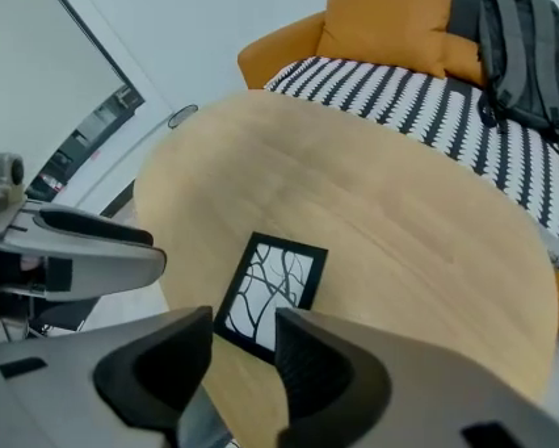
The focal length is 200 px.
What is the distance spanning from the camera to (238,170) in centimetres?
37.7

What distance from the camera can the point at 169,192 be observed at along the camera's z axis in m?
0.400

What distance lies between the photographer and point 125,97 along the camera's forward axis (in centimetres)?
93.9

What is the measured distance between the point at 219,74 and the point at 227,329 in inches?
57.66

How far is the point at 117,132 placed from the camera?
1.046 metres

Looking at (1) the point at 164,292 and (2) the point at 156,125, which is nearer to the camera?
(1) the point at 164,292

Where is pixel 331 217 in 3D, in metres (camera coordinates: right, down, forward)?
(0.074, -0.009, 0.283)

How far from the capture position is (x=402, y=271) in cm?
22.7

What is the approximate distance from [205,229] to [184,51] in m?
1.265

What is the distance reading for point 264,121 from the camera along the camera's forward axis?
0.435 metres

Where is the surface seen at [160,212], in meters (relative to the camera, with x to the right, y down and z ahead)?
(-0.255, -0.024, 0.377)

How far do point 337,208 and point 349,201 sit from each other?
0.020 m

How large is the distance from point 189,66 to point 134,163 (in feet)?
2.411

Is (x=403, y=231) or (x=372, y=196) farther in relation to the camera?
(x=372, y=196)

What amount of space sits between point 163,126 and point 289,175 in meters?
1.150

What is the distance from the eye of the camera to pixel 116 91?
2.743 ft

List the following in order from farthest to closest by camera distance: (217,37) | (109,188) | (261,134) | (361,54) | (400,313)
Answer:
1. (109,188)
2. (217,37)
3. (361,54)
4. (261,134)
5. (400,313)

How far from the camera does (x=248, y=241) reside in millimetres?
289

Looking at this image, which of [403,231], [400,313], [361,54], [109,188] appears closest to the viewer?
[400,313]

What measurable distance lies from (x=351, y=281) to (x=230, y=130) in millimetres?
428

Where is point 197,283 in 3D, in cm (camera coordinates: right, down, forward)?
(-12.3, 9.3, 28.0)

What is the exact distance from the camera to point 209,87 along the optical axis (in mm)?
1103
